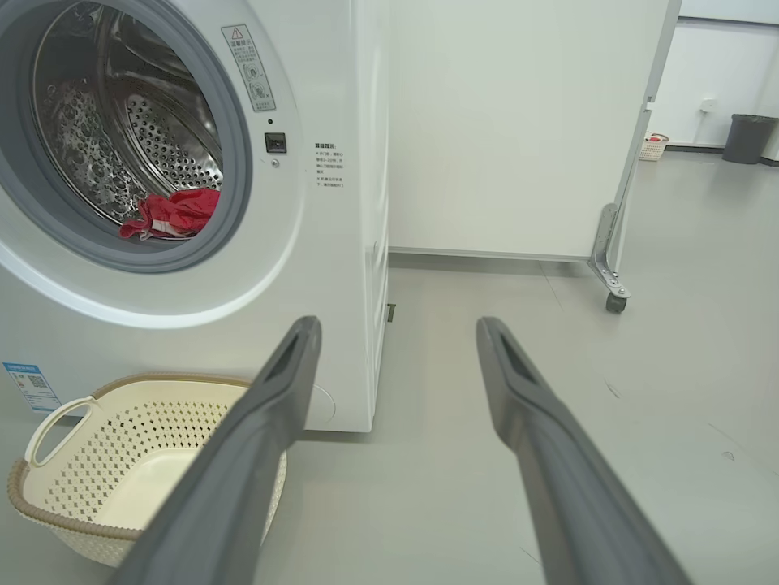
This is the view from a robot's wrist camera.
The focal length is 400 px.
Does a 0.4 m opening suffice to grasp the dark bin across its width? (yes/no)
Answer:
yes
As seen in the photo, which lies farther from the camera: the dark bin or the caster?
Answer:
the dark bin
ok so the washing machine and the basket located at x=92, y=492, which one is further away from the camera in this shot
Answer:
the washing machine
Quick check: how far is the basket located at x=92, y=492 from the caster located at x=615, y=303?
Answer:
1.094 m
